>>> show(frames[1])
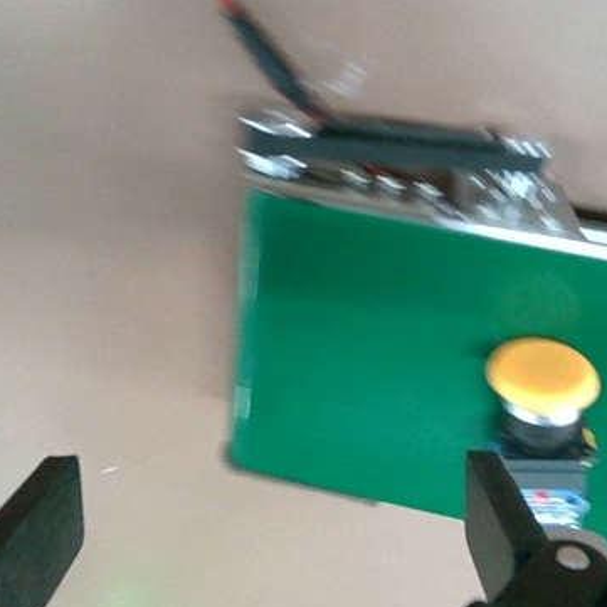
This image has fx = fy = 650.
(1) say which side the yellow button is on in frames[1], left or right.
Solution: right
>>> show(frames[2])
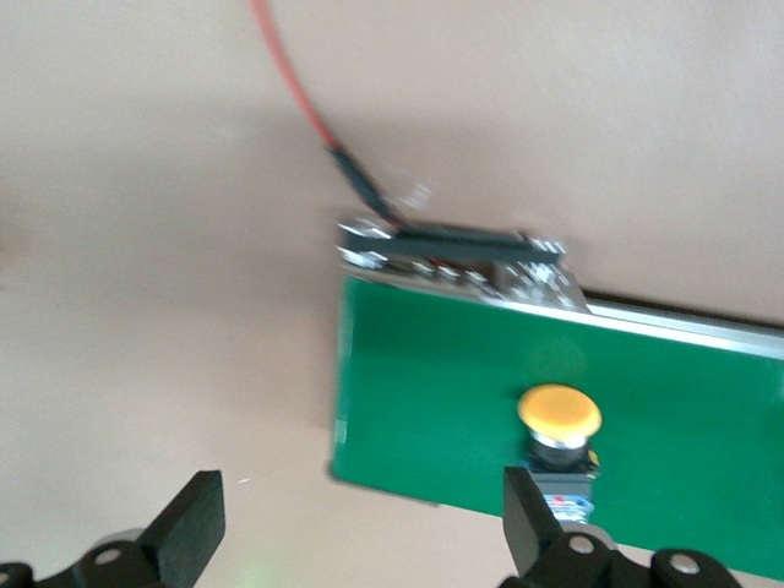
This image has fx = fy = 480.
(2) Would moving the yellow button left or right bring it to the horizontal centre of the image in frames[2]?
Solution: left
